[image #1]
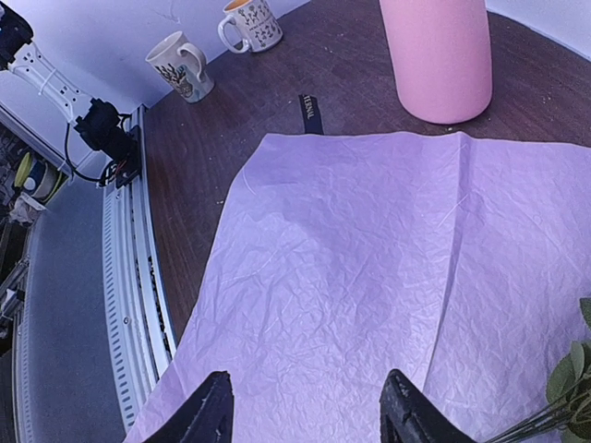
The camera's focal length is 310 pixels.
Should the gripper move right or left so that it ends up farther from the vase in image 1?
left

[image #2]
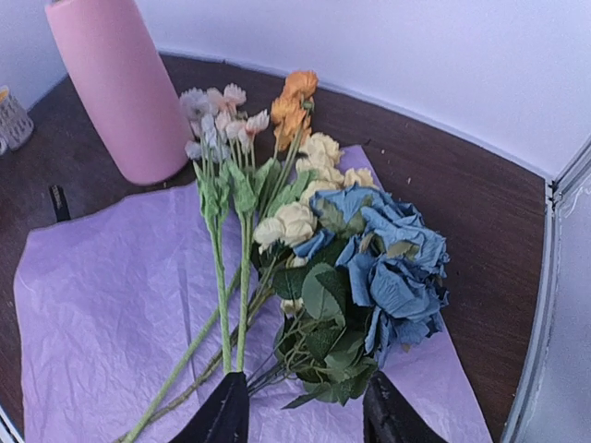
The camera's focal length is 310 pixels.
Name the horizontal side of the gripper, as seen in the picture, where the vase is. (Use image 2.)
left

